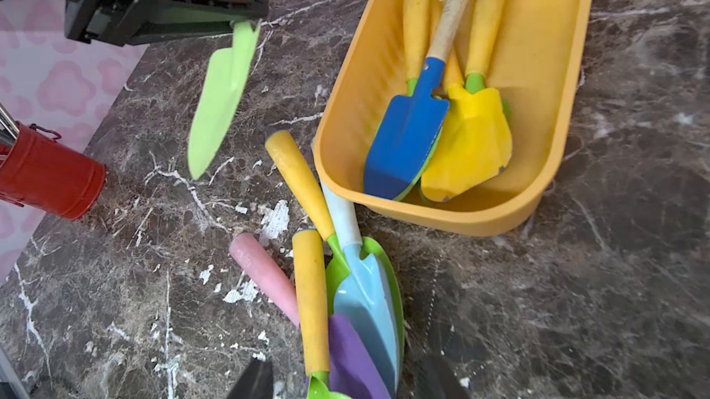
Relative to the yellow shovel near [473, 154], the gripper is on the left.
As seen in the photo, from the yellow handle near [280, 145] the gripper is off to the right.
